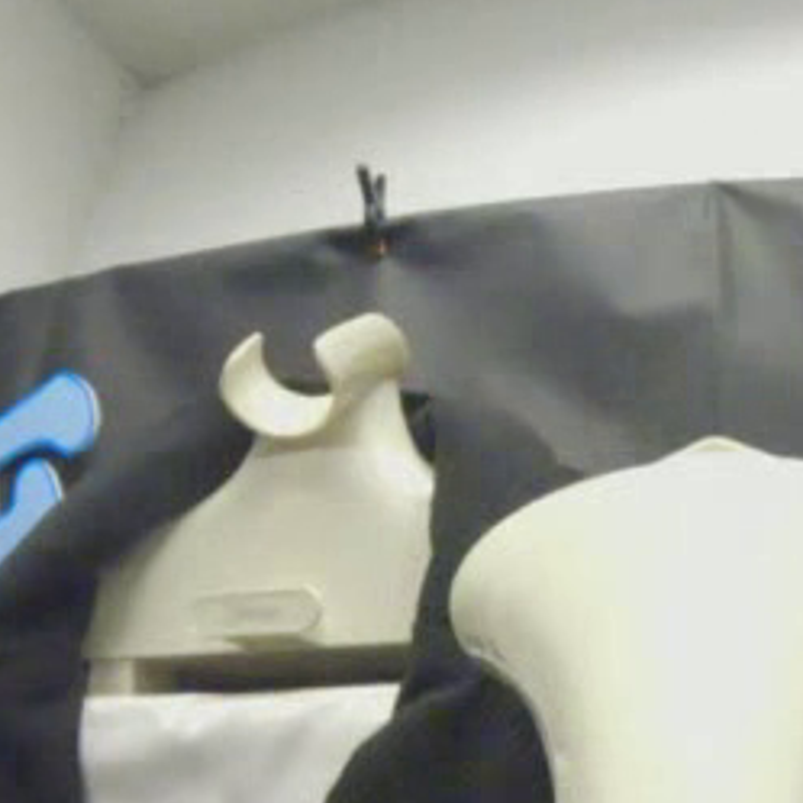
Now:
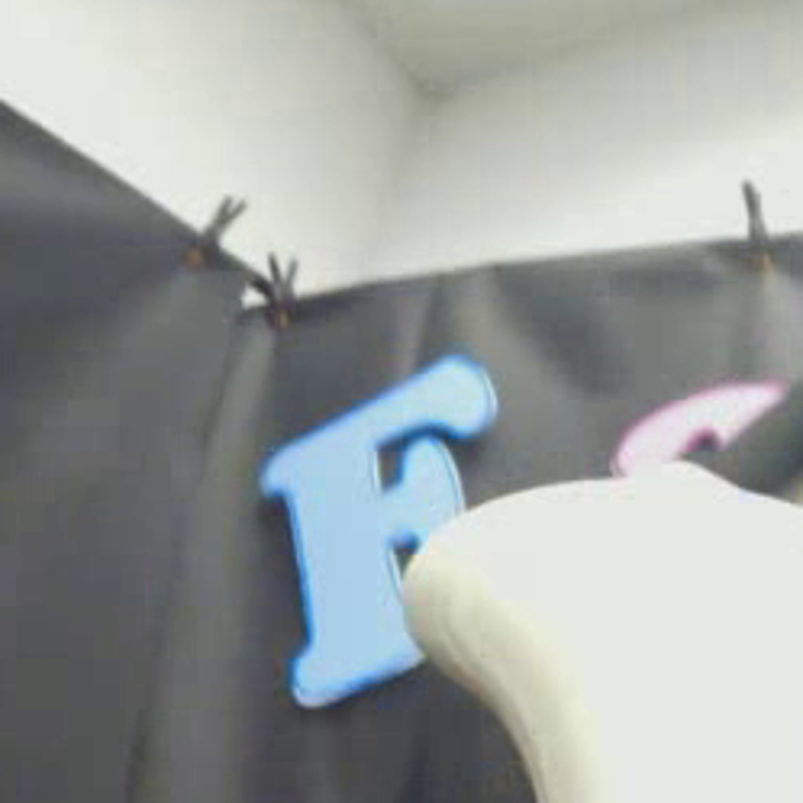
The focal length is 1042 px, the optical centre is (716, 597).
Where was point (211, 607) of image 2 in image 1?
out of view
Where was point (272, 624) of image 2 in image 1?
out of view
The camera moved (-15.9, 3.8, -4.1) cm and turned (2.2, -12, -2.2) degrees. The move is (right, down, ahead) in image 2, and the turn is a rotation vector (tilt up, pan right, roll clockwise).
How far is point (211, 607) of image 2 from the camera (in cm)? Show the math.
Same point in image 1: out of view, so can't triangulate
Estimated depth ≈ 88.7 cm
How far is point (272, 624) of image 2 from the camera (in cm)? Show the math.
Same point in image 1: out of view, so can't triangulate
Estimated depth ≈ 90.7 cm
